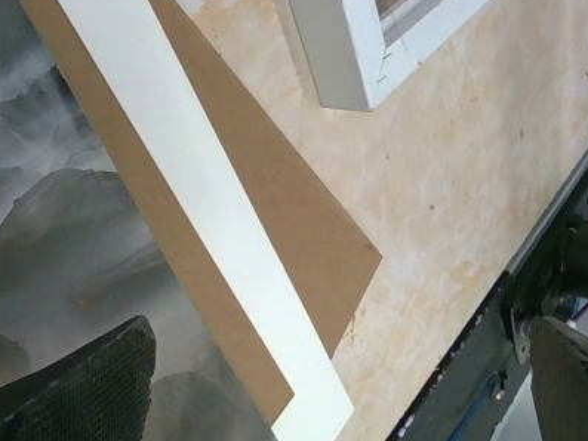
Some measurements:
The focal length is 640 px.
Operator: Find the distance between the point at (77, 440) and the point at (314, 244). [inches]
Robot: 7.1
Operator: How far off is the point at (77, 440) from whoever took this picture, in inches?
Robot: 4.2
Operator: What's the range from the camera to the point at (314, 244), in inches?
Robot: 11.0
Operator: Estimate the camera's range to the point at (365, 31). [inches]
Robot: 9.4
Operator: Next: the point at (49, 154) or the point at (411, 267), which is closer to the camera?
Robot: point at (49, 154)
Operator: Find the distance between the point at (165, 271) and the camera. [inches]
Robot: 8.6
